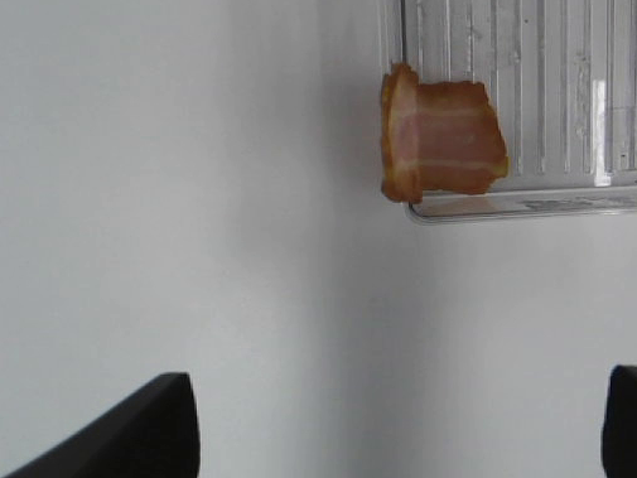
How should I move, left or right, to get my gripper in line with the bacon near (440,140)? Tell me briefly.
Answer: To grasp the bacon near (440,140), the jaws have to slide right.
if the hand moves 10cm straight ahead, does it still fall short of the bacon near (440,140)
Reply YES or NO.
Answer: YES.
